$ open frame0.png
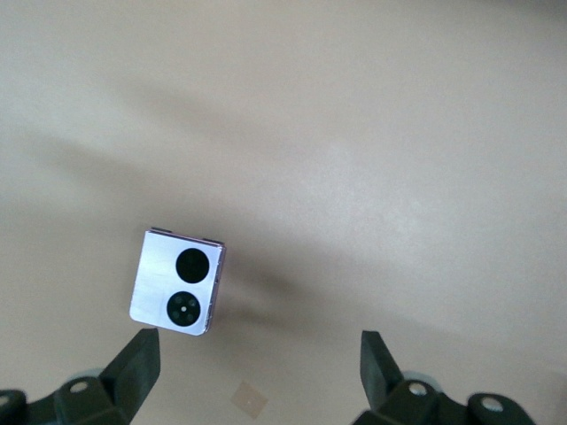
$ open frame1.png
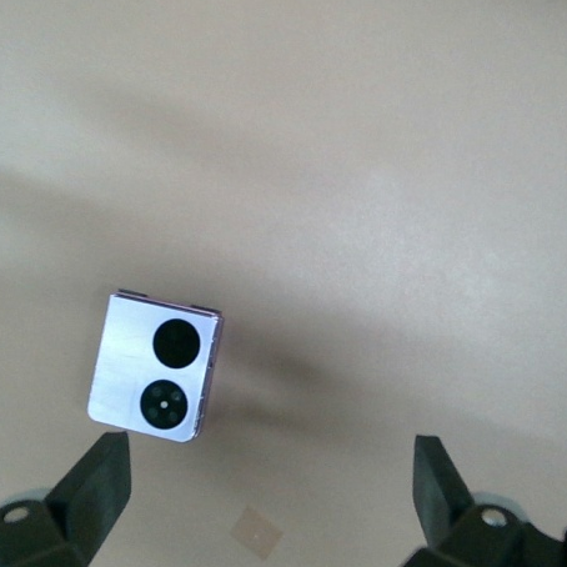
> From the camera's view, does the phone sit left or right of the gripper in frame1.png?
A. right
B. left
B.
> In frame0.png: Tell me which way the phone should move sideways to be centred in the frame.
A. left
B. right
B.
